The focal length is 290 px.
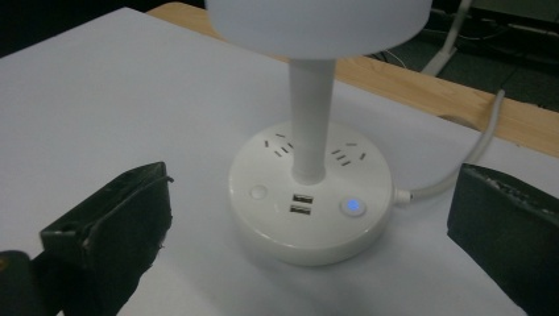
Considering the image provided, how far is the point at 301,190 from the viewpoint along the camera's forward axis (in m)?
0.194

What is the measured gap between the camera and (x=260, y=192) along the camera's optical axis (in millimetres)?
195

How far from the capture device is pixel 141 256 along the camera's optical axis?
2.81 inches

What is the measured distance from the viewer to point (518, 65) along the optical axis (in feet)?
5.060

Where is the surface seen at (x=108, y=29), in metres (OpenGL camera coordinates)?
(-0.265, 0.199, -0.442)

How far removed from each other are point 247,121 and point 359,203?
148 millimetres

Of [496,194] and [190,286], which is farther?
[190,286]

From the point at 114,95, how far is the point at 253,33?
0.975ft

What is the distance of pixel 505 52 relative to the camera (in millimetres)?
1615

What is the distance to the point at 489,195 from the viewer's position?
0.241ft

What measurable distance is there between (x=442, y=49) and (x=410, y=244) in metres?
1.744

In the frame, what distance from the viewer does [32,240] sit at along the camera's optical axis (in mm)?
212

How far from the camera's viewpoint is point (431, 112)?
318mm

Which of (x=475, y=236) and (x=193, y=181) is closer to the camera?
(x=475, y=236)

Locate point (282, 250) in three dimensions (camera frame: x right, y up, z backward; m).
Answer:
(0.002, -0.058, -0.177)

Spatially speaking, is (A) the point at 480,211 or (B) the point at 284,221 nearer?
(A) the point at 480,211

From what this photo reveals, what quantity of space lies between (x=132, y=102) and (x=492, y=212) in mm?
337

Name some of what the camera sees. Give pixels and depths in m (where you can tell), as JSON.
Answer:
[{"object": "white button", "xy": [260, 194], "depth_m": 0.195}, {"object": "lit blue button", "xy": [352, 206], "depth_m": 0.183}, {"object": "white cable", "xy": [483, 144]}]
